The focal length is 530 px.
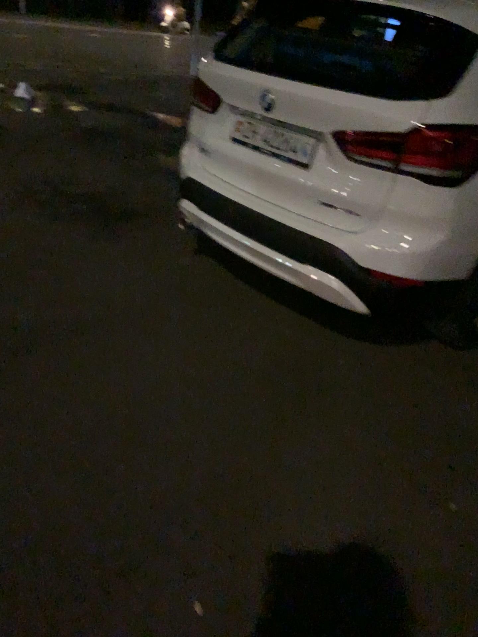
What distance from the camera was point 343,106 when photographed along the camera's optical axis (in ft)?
6.66

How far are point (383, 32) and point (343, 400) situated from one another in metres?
1.58

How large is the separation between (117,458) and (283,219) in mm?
1239

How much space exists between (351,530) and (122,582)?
0.69 m

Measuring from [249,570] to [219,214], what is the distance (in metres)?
1.74

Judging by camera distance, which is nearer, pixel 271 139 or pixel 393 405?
pixel 393 405

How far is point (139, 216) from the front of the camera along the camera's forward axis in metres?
3.71

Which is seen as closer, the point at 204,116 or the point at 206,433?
the point at 206,433

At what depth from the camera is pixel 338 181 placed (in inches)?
85.3

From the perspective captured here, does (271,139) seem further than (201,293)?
No

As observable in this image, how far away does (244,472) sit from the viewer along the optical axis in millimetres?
1766

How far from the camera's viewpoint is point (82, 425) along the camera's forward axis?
1.86 m

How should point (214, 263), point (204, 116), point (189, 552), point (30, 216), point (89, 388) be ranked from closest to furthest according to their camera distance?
point (189, 552) → point (89, 388) → point (204, 116) → point (214, 263) → point (30, 216)

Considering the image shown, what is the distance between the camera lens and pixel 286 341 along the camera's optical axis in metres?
2.54

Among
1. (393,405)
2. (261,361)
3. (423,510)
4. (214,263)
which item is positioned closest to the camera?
(423,510)

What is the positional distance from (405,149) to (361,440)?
1.09m

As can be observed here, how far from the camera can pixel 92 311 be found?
8.29 feet

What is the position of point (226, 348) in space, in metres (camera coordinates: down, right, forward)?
(0.17, -0.05, 2.41)

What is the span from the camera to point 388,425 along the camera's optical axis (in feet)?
6.82

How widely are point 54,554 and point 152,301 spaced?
145 cm

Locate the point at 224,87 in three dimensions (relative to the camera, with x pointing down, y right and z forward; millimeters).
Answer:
(-1082, -67, 2568)

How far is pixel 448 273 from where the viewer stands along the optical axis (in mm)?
2064

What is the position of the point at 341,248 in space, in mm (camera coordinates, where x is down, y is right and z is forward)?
(-255, 418, 2162)
